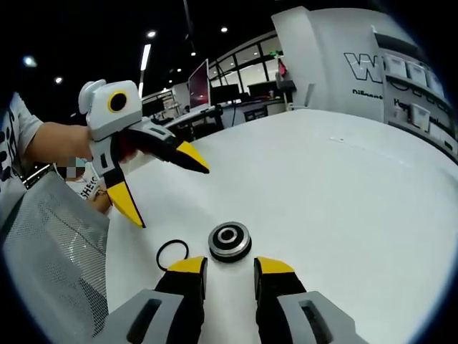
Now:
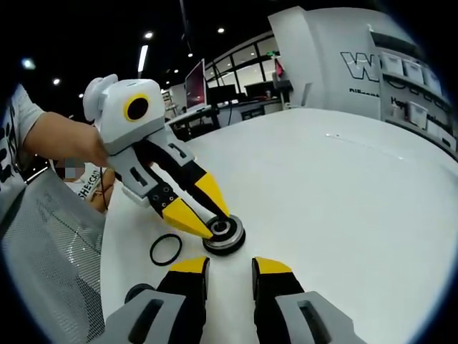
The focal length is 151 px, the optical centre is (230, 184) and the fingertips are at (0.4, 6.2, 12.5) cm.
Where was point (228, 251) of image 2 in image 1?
[234, 259]
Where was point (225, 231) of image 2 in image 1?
[232, 239]
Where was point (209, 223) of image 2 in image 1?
[216, 230]
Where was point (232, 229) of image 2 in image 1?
[239, 238]
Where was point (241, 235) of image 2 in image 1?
[248, 243]
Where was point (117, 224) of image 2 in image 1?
[123, 228]
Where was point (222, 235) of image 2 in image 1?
[229, 243]
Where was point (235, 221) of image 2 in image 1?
[241, 229]
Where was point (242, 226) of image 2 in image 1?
[248, 234]
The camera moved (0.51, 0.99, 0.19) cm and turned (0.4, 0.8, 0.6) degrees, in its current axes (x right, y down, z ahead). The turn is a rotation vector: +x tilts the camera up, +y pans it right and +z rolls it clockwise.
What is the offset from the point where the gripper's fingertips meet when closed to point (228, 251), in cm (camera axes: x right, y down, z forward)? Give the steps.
In image 1: (234, 259)
Lens distortion: small
Corrected for the turn = (234, 259) rotated by (-0.4, -0.8, -0.6) degrees = (233, 260)
Shift in y = 260 - 251 = 9 px, too small to triangulate
Depth ≈ 13.2 cm
Right of the camera ≈ -0.2 cm
Down from the camera ≈ 6.3 cm
From the fingertips = (right, down, depth) - fingertips = (-0.2, 6.3, 13.2) - (0.4, 6.2, 12.5) = (-0.6, 0.1, 0.7) cm
Between the fingers? maybe
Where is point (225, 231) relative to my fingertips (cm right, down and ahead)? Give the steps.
In image 1: (232, 239)
Lens distortion: small
Corrected for the turn = (232, 239) rotated by (-0.4, -0.8, -0.6) degrees = (230, 240)
Shift in y = 240 - 231 = 9 px, too small to triangulate
Depth ≈ 13.7 cm
Right of the camera = (x - centre x) · depth / focal length = (225 - 230) · 13.7 / 151 = -0.5 cm
Down from the camera = (y - centre y) · depth / focal length = (231 - 184) · 13.7 / 151 = 4.3 cm
From the fingertips = (right, down, depth) - fingertips = (-0.5, 4.3, 13.7) - (0.4, 6.2, 12.5) = (-0.9, -1.9, 1.2) cm
Between the fingers? maybe
